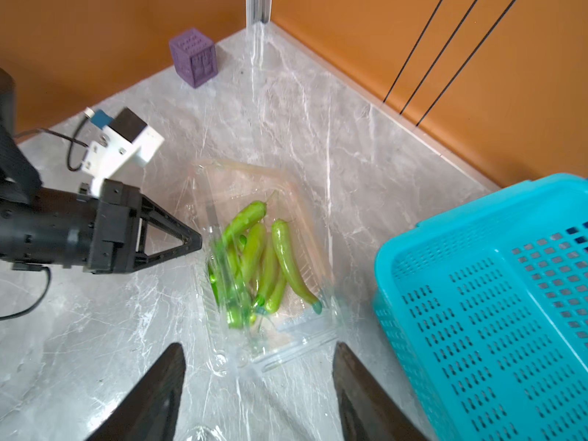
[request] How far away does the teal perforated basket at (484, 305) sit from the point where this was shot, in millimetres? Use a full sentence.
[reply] The camera sees the teal perforated basket at (484, 305) at a depth of 298 millimetres.
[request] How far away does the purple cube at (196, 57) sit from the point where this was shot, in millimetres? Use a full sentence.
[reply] The camera sees the purple cube at (196, 57) at a depth of 411 millimetres.
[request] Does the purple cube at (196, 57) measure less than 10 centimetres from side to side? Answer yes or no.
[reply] Yes
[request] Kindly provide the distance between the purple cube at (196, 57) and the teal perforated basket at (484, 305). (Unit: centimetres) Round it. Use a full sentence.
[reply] A straight line from the purple cube at (196, 57) to the teal perforated basket at (484, 305) would be 52 centimetres long.
